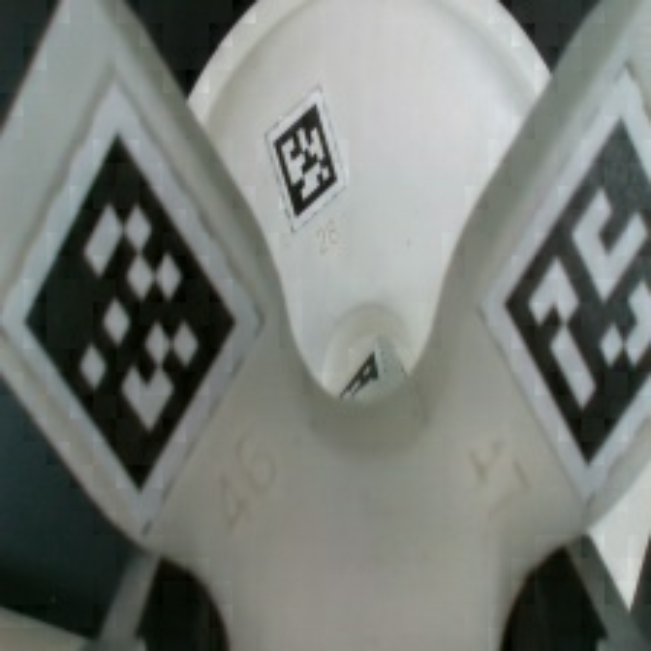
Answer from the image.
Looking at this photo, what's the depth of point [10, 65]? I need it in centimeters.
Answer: 18.9
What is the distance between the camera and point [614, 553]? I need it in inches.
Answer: 7.8
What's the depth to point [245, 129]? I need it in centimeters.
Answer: 19.1
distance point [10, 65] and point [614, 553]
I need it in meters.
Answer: 0.280
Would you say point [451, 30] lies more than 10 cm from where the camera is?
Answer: yes
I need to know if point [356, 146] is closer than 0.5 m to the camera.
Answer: yes
